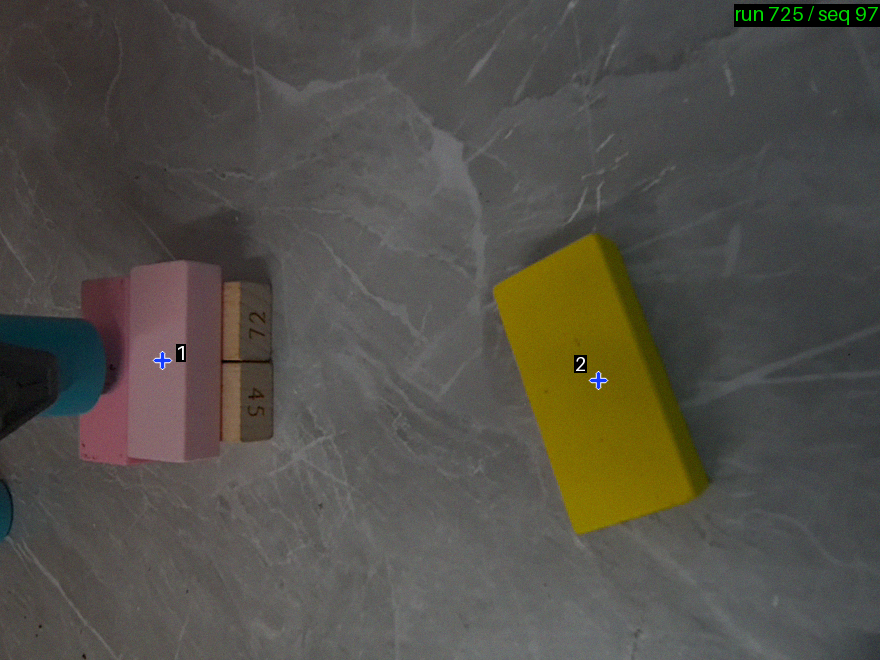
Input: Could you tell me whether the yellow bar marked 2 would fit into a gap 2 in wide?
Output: yep
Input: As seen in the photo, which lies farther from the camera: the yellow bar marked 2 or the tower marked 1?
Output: the tower
